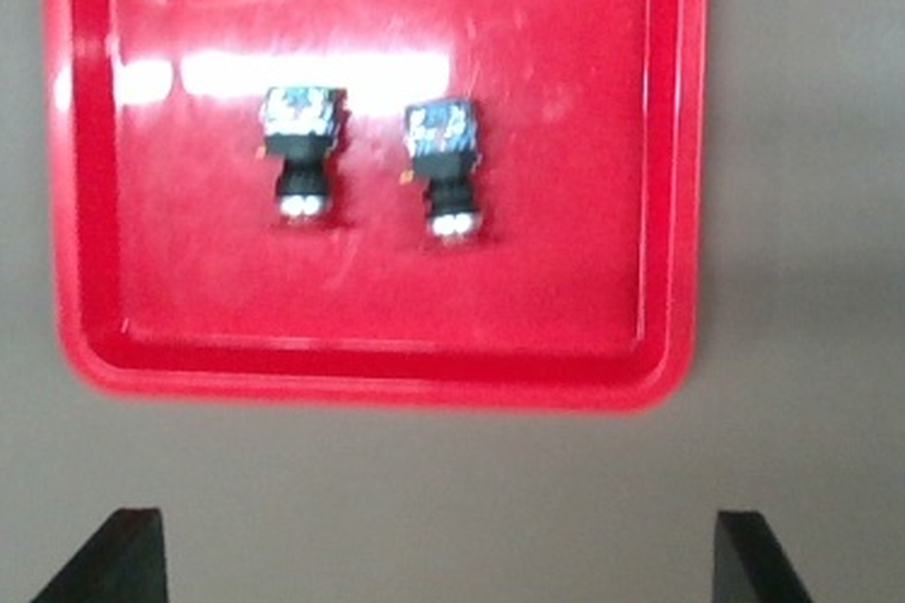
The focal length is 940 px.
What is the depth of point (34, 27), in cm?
50.2
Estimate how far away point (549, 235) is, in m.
0.50
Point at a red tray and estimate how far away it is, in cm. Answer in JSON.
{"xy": [549, 6], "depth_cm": 48.7}
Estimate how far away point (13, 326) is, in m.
0.52
